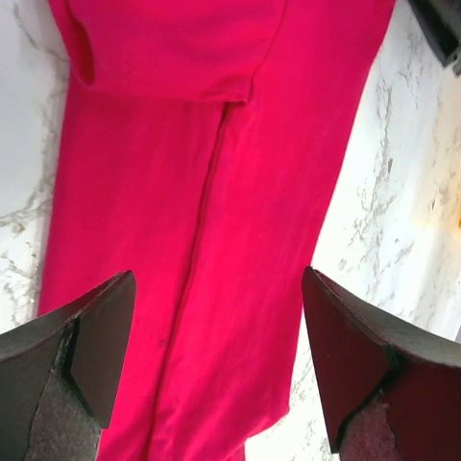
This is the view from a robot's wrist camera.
The red cloth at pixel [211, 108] lies ahead of the gripper tips, along the gripper axis, by 11.4 centimeters.
Compared with the fingertips, the red cloth sits off to the side by 0.3 centimeters to the left.
